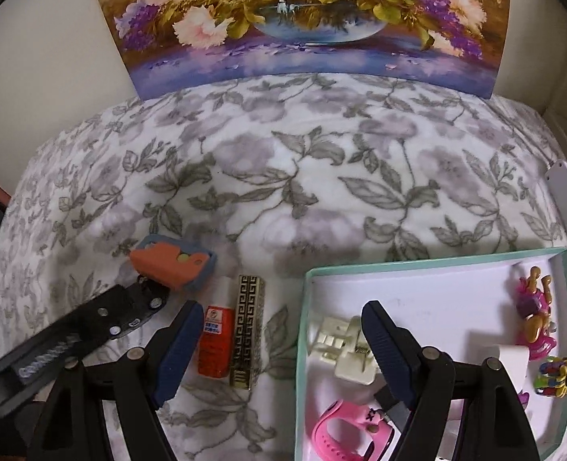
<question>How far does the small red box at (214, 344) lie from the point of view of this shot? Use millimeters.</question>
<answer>150 millimeters</answer>
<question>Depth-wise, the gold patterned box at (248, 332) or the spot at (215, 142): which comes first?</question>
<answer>the gold patterned box at (248, 332)</answer>
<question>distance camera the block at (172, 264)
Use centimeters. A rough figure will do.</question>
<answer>17 centimeters</answer>
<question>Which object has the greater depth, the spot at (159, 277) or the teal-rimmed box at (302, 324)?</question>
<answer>the spot at (159, 277)</answer>
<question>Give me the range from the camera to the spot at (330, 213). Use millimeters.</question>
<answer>196 millimeters</answer>
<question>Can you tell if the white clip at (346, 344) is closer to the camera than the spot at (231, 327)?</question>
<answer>yes</answer>
